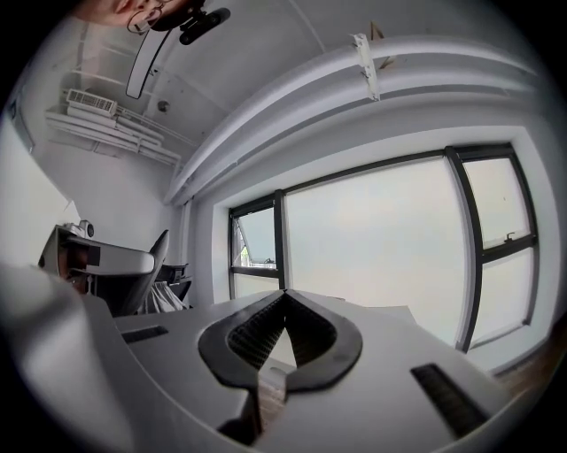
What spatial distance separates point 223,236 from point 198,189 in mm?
733

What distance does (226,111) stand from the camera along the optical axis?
5.335ft

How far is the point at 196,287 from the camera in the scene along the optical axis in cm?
182.8

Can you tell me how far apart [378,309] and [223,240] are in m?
1.852

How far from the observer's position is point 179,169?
1819 mm

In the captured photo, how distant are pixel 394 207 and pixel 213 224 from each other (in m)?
2.011

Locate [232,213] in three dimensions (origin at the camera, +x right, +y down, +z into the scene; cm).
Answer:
(-78.6, -18.0, 189.4)

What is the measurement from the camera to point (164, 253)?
0.135m

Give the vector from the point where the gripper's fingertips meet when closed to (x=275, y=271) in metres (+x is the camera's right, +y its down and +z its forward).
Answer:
(-0.094, 0.420, 1.239)

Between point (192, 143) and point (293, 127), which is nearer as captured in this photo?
point (293, 127)

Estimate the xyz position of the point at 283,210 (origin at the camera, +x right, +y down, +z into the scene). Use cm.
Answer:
(-1.9, -16.7, 140.8)

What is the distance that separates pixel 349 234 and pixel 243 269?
4.339 ft

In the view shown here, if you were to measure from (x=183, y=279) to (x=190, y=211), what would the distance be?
4.695 ft

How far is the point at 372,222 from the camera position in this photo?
0.970m

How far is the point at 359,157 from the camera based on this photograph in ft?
2.942

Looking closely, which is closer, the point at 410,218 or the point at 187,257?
the point at 410,218

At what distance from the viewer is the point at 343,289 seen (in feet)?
3.346

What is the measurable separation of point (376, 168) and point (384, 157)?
120 millimetres

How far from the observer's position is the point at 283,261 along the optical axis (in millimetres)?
1283

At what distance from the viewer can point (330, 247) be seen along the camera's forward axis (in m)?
1.134

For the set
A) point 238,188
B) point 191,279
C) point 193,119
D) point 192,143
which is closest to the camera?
point 191,279

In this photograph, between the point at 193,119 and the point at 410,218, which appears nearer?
the point at 410,218

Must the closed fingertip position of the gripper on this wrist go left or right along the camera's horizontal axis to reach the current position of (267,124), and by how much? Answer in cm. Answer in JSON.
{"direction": "left", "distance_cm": 12.0}

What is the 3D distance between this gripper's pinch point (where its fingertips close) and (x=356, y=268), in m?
1.100

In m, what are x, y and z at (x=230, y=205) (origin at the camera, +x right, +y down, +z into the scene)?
(-0.778, -0.286, 1.804)

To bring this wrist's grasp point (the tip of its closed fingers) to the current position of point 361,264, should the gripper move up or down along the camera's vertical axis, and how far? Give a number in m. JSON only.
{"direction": "down", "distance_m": 0.257}

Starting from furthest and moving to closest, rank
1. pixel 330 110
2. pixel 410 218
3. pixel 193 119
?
pixel 193 119 > pixel 410 218 > pixel 330 110
